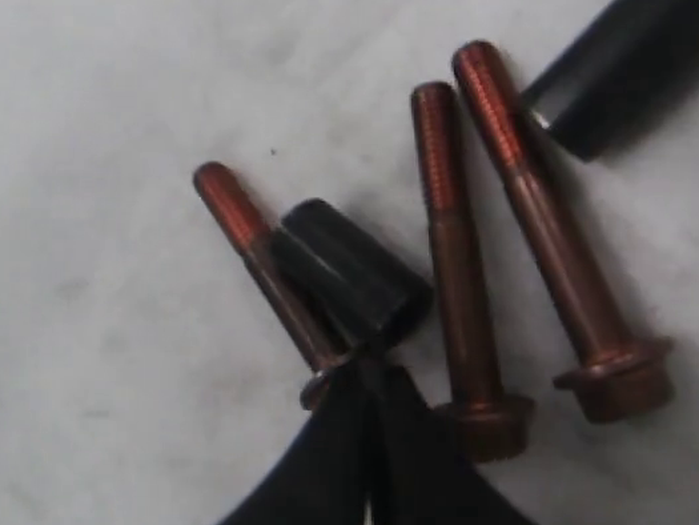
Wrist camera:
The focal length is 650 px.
**Which has the larger depth value, the black sleeve at [352, 276] or the surface at [153, 56]? Use a full sentence.**
Measured from the camera, the farther of the black sleeve at [352, 276] and the surface at [153, 56] is the surface at [153, 56].

**distance the black sleeve at [352, 276] and the surface at [157, 24]
No need to be exact. Reply in plain English.**
Straight-line distance, the black sleeve at [352, 276] to the surface at [157, 24]: 10cm.

**Q: distance between the surface at [609, 337] and the surface at [31, 221]? No need to be exact. Use a full sentence.**
distance from the surface at [609, 337] to the surface at [31, 221] is roughly 18cm

**What's the camera depth reading for the surface at [586, 523]? No need to be exact. Use a full sentence.**
In camera coordinates, the surface at [586, 523] has a depth of 12cm.

**How far back from the lens is the surface at [0, 215]? No need to be exact. Use a full sentence.**
The photo places the surface at [0, 215] at a depth of 22cm.

**What's the depth of the surface at [609, 337] in this frame? No need to be exact. Use a full sentence.**
The distance between the lens and the surface at [609, 337] is 11cm.

